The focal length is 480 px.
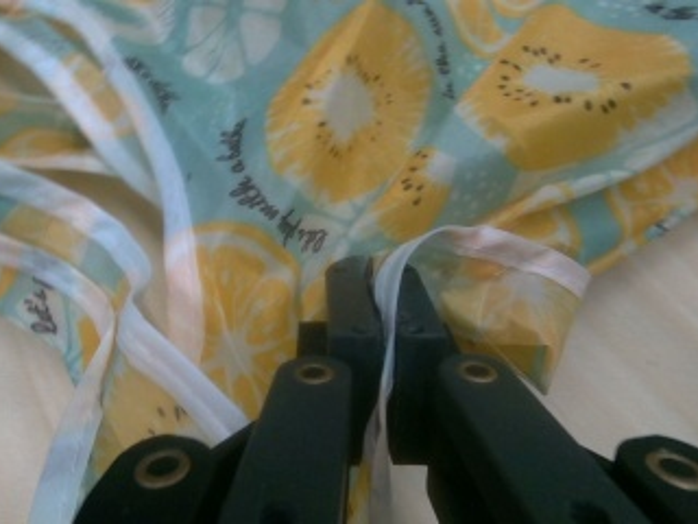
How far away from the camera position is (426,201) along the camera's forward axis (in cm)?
10.6

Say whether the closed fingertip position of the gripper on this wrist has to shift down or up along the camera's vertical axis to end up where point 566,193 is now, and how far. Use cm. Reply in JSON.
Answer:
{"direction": "up", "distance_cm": 2.2}

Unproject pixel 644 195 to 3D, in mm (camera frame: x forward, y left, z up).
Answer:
(117, -71, 16)

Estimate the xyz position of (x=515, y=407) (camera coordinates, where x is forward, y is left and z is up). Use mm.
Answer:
(63, -22, -19)

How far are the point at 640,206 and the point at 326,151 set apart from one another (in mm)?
76

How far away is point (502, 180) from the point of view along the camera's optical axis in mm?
109

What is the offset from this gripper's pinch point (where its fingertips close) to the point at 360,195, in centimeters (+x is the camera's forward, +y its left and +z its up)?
(0.0, 0.0, 2.2)

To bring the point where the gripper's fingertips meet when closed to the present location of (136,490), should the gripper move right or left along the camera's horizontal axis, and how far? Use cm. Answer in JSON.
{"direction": "left", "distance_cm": 2.6}

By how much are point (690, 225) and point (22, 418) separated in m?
0.185

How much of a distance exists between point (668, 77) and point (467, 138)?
46 millimetres

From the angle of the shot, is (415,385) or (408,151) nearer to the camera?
(415,385)

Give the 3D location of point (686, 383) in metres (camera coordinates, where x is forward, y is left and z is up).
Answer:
(0.125, -0.086, -0.031)

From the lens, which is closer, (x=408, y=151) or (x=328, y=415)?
(x=328, y=415)

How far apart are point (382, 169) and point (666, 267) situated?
0.085 m

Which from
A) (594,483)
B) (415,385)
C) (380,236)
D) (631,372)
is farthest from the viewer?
(631,372)

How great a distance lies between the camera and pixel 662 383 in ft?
0.411

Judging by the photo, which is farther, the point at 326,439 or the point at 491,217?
the point at 491,217

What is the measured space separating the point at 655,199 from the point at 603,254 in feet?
0.070

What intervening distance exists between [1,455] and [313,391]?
10.7 centimetres

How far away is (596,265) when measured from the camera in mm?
111

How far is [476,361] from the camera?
7.2 centimetres

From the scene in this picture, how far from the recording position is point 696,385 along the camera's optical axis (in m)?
0.125

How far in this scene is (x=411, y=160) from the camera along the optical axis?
0.114m

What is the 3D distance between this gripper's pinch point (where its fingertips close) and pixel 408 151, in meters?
0.037

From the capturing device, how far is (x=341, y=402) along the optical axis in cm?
6.2

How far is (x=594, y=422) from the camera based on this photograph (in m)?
0.121

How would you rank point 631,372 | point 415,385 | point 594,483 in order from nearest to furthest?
point 594,483 < point 415,385 < point 631,372
